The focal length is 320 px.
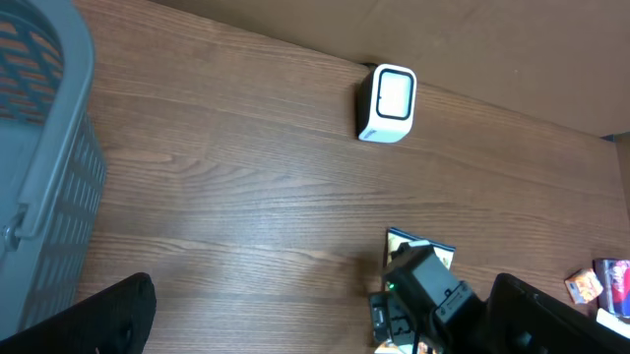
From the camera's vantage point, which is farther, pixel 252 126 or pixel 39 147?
pixel 252 126

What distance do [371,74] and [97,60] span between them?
0.432 meters

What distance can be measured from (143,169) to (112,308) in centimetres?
44.2

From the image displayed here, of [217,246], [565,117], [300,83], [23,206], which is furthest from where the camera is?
[565,117]

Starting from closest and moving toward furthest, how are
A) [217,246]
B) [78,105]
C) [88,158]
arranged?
[78,105], [88,158], [217,246]

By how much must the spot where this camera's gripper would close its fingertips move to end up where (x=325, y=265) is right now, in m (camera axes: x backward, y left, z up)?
(-0.437, -0.016, -0.112)

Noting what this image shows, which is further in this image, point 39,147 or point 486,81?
point 486,81

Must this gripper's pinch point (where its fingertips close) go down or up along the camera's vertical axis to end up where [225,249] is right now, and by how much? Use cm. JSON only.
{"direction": "down", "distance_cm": 7.4}

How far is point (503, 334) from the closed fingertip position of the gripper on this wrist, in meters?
0.053

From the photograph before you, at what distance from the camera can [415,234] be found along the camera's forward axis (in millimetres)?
610

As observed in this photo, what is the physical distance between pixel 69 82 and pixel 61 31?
0.123 feet

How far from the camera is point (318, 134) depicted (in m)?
0.579

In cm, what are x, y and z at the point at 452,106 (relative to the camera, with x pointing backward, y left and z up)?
(-71.4, -30.5, 16.0)

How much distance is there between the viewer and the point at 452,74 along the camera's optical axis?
2.181ft

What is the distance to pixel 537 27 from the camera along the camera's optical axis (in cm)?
52.4

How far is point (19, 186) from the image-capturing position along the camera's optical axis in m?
0.403

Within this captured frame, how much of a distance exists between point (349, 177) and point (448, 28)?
30.7 cm

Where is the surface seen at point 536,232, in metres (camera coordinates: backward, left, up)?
(-0.730, -0.509, -0.126)

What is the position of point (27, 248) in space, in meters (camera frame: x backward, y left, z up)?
(-0.187, 0.171, -0.042)

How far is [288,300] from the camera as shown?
0.499 metres

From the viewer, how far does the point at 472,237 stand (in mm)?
658

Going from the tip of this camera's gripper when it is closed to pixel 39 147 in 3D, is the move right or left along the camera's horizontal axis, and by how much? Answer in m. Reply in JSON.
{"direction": "left", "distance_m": 0.168}

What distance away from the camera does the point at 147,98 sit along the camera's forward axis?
0.488 m

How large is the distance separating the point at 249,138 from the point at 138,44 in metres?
0.225

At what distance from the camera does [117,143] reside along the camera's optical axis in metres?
0.460

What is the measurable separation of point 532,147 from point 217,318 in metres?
0.802

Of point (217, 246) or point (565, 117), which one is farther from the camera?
point (565, 117)
